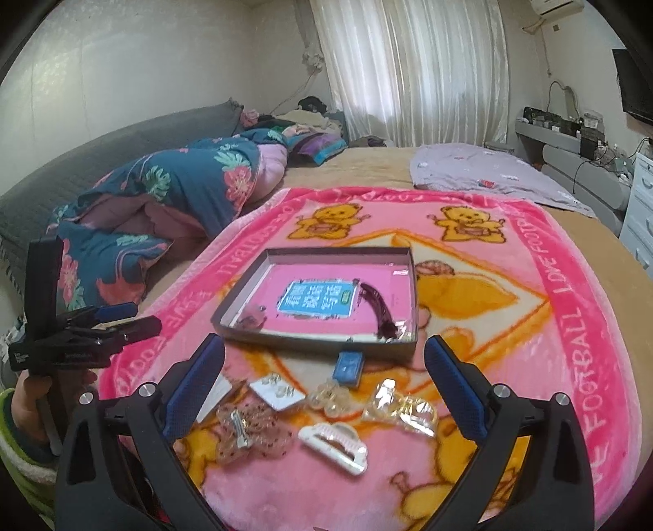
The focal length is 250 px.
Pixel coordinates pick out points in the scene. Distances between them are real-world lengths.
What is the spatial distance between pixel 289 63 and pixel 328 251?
114.87 inches

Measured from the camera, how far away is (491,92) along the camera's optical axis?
66.91 inches

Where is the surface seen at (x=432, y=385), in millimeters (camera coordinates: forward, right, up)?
(259, 131, -141)

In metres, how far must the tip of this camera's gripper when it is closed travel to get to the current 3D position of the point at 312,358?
0.21

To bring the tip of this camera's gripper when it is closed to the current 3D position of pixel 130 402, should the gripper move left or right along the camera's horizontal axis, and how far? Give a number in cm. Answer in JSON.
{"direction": "left", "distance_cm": 6.5}

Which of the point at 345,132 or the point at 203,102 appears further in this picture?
the point at 345,132

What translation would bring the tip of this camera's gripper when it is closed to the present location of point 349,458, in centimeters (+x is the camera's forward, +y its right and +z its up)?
(5.5, 2.3, -14.1)

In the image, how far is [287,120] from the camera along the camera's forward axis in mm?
2047

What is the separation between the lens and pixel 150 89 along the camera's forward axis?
3.721 feet

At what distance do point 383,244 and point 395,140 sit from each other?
95.15 inches

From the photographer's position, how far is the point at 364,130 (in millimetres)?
2485

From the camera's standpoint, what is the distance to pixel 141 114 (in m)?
1.14

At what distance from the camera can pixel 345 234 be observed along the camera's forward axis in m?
0.60

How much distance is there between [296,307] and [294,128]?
1.94 meters

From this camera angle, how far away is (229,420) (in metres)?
0.23

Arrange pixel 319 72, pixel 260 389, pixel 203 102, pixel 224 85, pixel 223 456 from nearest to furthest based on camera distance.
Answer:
pixel 223 456, pixel 260 389, pixel 203 102, pixel 224 85, pixel 319 72

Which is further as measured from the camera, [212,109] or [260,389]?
[212,109]

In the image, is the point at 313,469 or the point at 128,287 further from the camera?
the point at 128,287

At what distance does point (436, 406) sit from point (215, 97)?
2.56 meters

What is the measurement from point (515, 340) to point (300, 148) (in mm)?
1397

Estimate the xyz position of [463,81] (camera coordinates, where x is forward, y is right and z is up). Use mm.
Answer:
(1762, 1466, 1951)

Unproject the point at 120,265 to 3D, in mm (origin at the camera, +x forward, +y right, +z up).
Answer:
(466, -499, 7)

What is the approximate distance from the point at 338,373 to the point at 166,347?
316 mm

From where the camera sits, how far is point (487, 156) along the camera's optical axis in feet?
3.81

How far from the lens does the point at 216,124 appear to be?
1633mm

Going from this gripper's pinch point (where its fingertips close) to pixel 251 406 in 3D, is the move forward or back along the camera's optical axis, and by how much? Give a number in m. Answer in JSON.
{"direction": "forward", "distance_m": 0.111}

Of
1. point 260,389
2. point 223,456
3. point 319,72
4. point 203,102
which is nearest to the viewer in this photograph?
point 223,456
